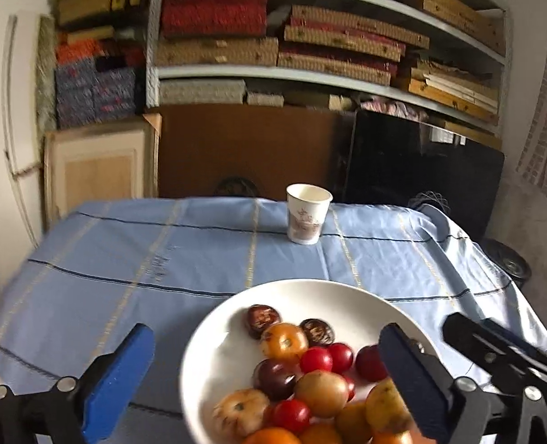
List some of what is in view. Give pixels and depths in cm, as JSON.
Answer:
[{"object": "pale ribbed fruit", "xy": [241, 412], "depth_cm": 16.9}, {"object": "worktop", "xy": [135, 259], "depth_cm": 38.3}, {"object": "bowl", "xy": [221, 335], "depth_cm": 25.8}, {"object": "paper cup", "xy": [308, 214], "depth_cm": 43.4}]

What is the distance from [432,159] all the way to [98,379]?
4.741 feet

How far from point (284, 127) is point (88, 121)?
3.354 feet

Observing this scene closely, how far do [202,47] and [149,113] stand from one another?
1.272ft

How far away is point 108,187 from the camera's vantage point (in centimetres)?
113.1

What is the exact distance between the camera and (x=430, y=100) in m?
1.159

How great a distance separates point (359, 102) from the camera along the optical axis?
4.122 ft

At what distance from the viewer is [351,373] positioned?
0.240 m

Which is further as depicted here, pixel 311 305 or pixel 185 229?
pixel 185 229

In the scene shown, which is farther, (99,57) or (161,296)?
(99,57)

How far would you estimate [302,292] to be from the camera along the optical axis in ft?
1.053

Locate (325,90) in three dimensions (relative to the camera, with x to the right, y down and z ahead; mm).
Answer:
(257, -653, 1244)

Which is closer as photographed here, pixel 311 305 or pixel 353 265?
pixel 311 305

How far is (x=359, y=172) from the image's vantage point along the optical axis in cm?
120.8

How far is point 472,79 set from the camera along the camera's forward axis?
1.135 m

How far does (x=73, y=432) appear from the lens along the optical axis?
0.126 feet

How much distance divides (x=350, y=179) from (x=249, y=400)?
3.788ft

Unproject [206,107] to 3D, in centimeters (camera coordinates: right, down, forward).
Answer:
(-29.6, -51.8, 114.5)
